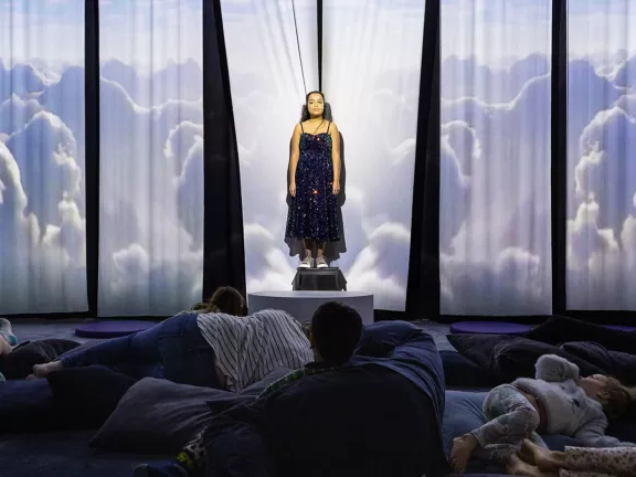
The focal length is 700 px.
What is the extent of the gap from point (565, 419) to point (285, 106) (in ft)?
14.2

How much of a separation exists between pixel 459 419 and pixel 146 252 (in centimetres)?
408

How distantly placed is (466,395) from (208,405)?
1007 millimetres

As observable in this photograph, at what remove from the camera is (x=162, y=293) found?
5.93m

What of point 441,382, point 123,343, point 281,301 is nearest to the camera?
point 441,382

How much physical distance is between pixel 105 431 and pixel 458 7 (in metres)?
4.67

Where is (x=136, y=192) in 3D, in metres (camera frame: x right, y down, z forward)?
(-1.54, -0.39, 5.92)

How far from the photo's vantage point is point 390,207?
593 cm

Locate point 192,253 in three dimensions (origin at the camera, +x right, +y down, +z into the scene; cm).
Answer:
(-106, 13, 594)

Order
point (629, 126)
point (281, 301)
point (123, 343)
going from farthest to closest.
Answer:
1. point (629, 126)
2. point (281, 301)
3. point (123, 343)

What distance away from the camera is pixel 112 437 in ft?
7.21

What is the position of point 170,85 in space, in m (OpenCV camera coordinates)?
(-1.25, -1.29, 5.93)

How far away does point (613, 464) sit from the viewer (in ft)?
6.15

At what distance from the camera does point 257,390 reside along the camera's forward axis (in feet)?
7.55

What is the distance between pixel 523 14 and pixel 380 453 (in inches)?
191

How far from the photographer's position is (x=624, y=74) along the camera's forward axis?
18.3 ft

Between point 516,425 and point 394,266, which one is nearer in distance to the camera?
point 516,425

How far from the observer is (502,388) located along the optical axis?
2.35 metres

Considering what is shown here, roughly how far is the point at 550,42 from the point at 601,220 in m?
1.49

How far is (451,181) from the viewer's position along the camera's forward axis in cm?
577

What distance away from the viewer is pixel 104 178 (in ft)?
19.4

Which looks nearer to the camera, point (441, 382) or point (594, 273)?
point (441, 382)
